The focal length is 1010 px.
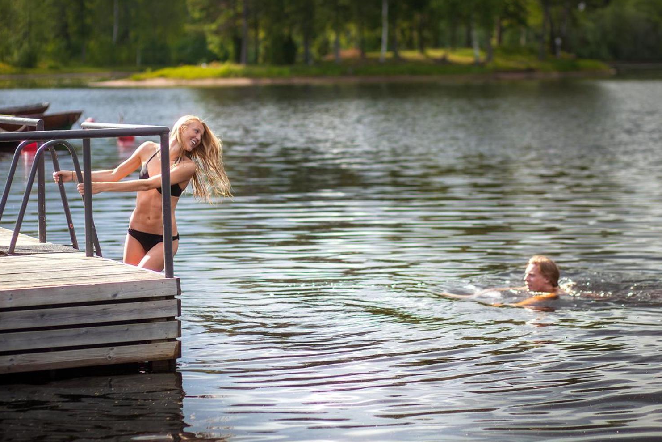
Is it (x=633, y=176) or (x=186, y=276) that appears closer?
(x=186, y=276)

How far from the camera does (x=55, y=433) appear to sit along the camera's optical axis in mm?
7105

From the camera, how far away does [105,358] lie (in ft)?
26.4

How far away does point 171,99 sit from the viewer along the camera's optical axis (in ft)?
225

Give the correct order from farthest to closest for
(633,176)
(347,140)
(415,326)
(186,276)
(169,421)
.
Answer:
(347,140) → (633,176) → (186,276) → (415,326) → (169,421)

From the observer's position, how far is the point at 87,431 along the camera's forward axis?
7.16 m

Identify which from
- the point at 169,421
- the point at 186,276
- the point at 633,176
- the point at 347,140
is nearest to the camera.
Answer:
the point at 169,421

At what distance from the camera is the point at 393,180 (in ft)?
81.5

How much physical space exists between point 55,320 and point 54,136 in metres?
1.42

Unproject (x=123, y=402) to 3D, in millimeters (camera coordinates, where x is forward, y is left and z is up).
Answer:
(7766, 1592, -1390)

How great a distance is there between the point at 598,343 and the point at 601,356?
0.52 metres

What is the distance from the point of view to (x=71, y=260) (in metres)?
9.15

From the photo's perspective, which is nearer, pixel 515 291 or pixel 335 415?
pixel 335 415

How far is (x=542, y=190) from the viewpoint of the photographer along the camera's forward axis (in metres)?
22.5

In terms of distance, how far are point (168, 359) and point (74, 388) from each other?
2.58 ft

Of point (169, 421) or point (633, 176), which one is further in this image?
point (633, 176)

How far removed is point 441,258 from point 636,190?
9.74 metres

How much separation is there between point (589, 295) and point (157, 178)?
5648 mm

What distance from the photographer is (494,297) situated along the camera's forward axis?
1180 cm

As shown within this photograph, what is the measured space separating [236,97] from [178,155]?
6284 cm

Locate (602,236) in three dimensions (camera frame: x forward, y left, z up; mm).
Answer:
(16248, -4353, -247)

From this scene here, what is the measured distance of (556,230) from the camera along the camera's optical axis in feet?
55.6

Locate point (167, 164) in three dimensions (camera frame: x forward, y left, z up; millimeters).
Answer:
(8128, 1315, 455)
